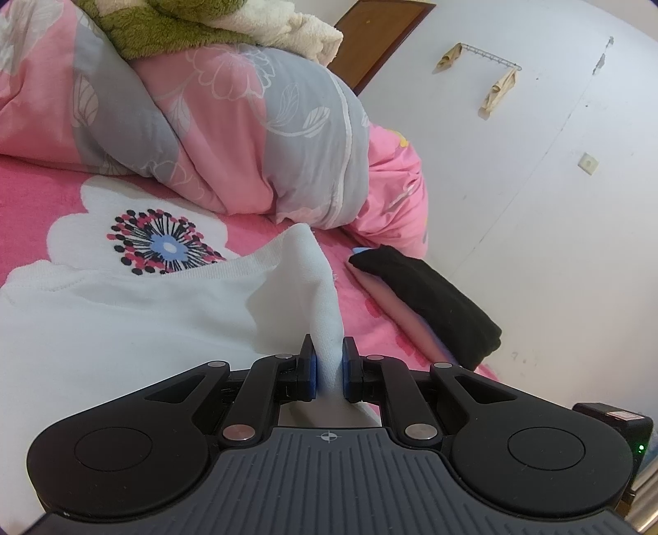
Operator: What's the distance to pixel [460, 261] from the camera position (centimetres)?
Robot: 135.7
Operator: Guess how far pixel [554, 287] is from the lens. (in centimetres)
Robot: 107.6
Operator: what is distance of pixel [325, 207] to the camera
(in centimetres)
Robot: 52.3
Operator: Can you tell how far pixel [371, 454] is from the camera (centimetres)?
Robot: 5.5
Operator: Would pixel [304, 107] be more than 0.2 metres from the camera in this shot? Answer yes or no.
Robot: yes
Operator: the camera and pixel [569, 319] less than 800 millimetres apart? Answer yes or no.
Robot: no
